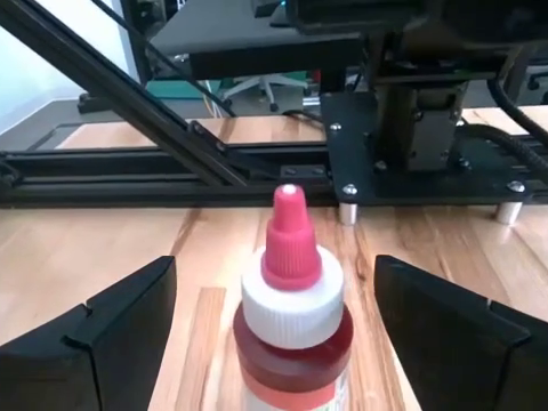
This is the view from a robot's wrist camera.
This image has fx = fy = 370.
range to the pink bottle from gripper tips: 2 cm
